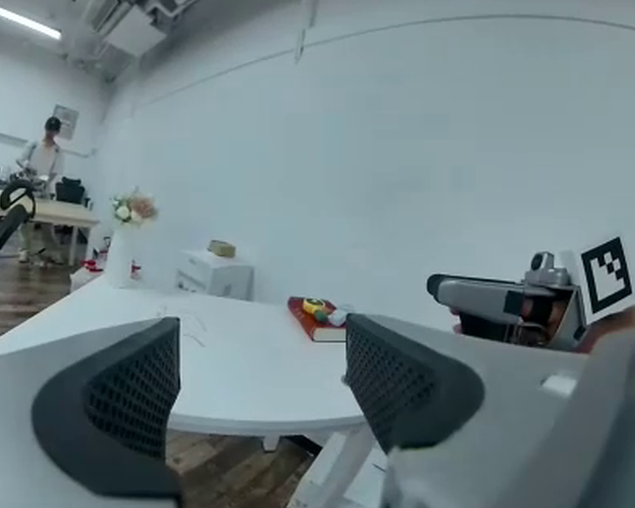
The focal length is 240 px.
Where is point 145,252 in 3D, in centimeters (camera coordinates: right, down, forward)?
(-159.5, 5.2, 197.3)

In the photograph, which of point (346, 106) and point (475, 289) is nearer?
point (475, 289)

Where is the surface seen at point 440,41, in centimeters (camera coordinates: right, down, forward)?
(64.5, -94.6, 85.6)

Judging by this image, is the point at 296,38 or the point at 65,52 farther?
the point at 65,52

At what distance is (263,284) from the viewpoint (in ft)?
4.30

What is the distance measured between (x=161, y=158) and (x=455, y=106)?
92.76 inches

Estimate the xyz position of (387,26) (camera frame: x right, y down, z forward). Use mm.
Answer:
(438, -1159, 955)

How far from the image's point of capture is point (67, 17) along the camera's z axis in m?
1.32

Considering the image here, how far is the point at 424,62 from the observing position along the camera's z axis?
2.964 feet

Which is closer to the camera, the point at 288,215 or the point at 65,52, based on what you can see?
the point at 288,215

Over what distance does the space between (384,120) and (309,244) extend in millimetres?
677

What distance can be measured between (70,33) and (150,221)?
473.8cm

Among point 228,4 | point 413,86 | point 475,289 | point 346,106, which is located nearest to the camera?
point 475,289

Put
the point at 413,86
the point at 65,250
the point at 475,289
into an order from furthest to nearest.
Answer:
the point at 65,250 → the point at 413,86 → the point at 475,289

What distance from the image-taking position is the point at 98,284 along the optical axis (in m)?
0.67

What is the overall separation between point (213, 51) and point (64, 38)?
3581 mm

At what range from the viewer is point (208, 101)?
1594 mm

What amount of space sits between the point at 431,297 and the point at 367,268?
275 mm

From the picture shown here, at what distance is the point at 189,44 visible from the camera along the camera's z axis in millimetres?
1824

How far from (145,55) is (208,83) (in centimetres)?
261.0

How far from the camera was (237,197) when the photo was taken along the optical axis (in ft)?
4.63

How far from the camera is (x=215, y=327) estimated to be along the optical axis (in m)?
0.71

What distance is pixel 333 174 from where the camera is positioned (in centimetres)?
113.0
